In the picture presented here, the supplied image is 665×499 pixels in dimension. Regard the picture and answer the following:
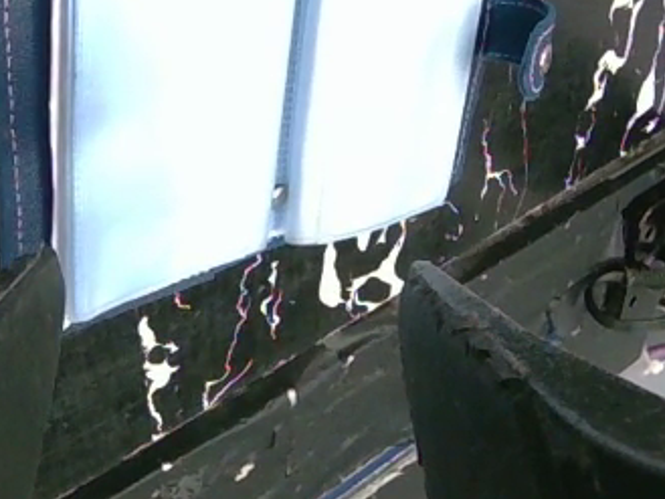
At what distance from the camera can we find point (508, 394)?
9.2 cm

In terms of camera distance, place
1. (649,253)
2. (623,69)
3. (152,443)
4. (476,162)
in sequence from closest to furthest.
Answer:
(152,443)
(476,162)
(623,69)
(649,253)

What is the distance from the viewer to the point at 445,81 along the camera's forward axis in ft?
0.82

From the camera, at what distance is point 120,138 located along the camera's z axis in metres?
0.18

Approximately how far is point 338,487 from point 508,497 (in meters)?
0.26

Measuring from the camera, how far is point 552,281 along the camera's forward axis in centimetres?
39.0

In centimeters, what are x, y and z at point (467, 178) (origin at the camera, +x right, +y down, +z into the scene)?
(4.6, -2.5, 30.6)

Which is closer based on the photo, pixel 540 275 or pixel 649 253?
pixel 540 275

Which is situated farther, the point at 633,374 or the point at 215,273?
the point at 633,374

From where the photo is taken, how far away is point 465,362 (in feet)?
0.35

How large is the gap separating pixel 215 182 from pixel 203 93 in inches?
0.97

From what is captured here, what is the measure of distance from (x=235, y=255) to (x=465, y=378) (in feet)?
0.42

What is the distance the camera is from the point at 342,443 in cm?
32.9

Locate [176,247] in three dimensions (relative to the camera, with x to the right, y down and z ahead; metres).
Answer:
(-0.038, -0.001, 0.210)

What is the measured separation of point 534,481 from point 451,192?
22.4 centimetres

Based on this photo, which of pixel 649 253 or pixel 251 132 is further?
pixel 649 253

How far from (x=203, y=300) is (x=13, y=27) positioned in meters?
0.10

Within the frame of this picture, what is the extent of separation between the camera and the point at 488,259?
343 millimetres

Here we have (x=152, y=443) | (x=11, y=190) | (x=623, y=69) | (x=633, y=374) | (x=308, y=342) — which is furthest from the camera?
(x=633, y=374)

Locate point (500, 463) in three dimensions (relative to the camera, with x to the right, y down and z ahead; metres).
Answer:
(0.017, 0.022, 0.095)

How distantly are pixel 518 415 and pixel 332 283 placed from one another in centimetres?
19.1

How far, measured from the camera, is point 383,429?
0.35m

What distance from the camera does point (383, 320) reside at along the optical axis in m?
0.31
